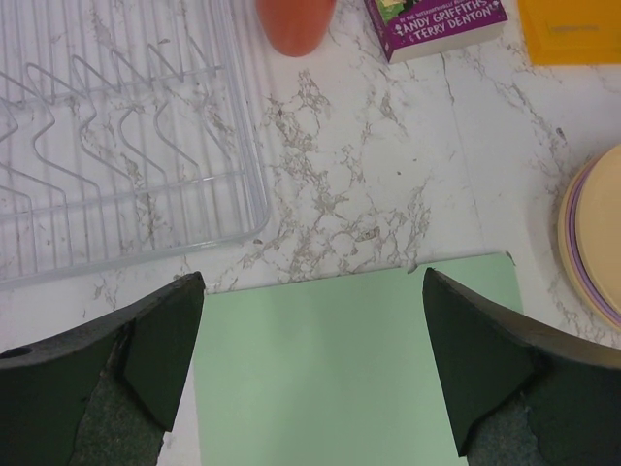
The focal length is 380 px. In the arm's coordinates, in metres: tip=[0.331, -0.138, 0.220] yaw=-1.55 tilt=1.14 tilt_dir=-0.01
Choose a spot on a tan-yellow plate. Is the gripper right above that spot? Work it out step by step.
Tan-yellow plate: pixel (598, 216)
Spot straight below the gripper: (302, 311)
Error right in the image ≈ 0.294 m
Error up in the image ≈ 0.091 m
Image right, in the arm's axes = (cos(yaw), sin(yaw)) = (cos(-1.55), sin(-1.55)) = (0.021, -1.000)
Image up, in the arm's axes = (-sin(yaw), cos(yaw)) = (1.000, 0.021)
Move = error right · image right + error up · image up = 0.294 · (0.021, -1.000) + 0.091 · (1.000, 0.021) = (0.097, -0.292) m
New position = tip + move = (0.331, -0.138) + (0.097, -0.292) = (0.428, -0.430) m
Length of the move = √(0.097² + (-0.292)²) = 0.308 m
Lined up (within 0.02 m)? 0.308 ≥ 0.02, so no
